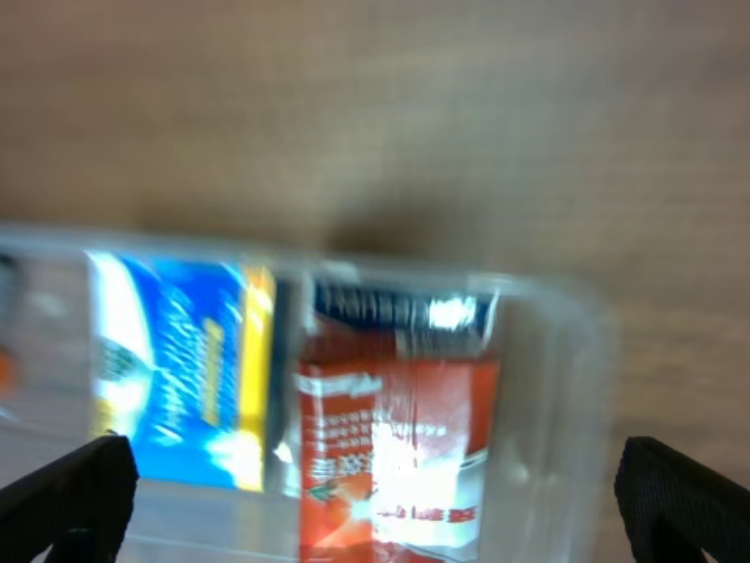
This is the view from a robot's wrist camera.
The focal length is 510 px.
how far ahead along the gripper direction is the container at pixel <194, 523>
About 12.9 cm.
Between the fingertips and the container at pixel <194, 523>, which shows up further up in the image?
The fingertips.
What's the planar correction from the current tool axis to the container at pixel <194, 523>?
Left 9.9 cm, down 17.1 cm.
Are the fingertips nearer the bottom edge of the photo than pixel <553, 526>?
No.
